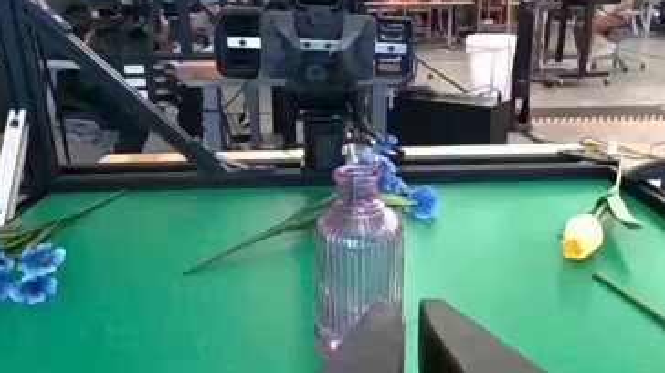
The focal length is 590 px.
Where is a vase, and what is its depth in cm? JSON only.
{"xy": [357, 227], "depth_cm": 37.5}
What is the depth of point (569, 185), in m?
0.76
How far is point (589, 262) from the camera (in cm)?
55.3
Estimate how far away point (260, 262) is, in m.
0.56
